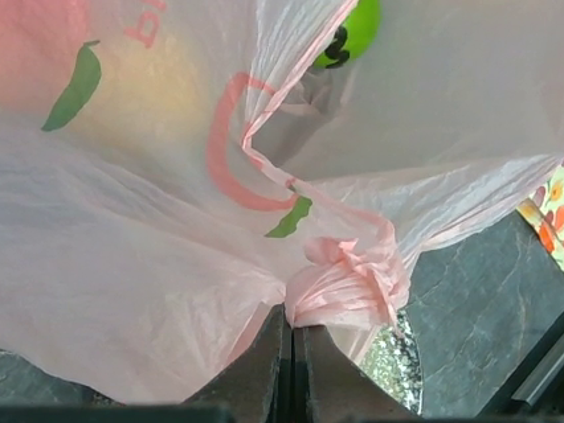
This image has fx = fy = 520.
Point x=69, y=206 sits 293 mm from the camera.
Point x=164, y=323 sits 272 mm from the camera.
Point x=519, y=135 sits 289 mm from the camera.
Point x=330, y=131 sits 407 mm from the camera.
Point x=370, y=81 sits 401 mm from the camera.
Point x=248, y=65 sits 246 mm from the camera.
